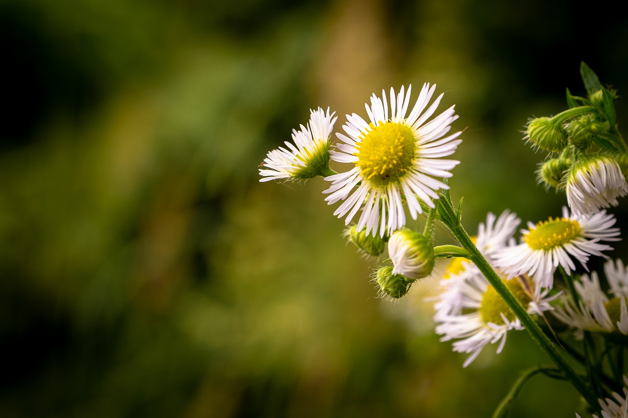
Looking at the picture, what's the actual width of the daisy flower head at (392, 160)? 17 millimetres
